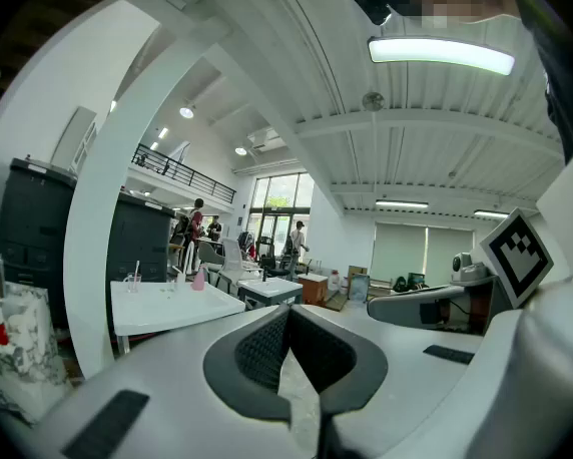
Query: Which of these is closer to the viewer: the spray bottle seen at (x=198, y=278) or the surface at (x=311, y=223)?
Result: The spray bottle seen at (x=198, y=278)
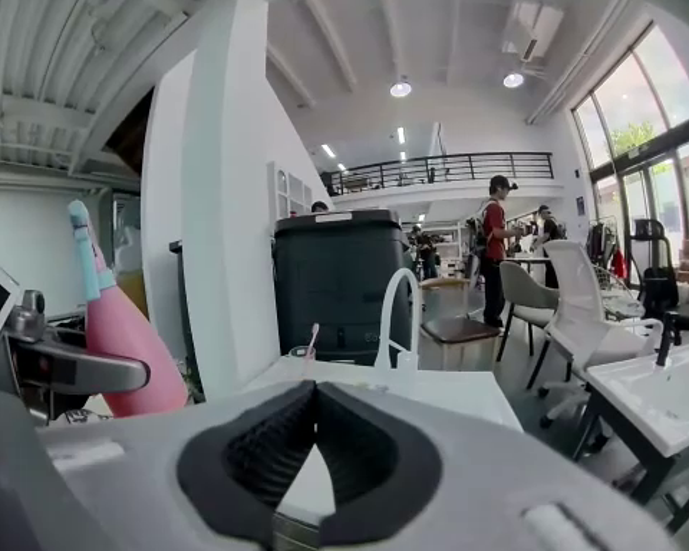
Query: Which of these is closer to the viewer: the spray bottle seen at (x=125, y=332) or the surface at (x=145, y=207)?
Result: The spray bottle seen at (x=125, y=332)
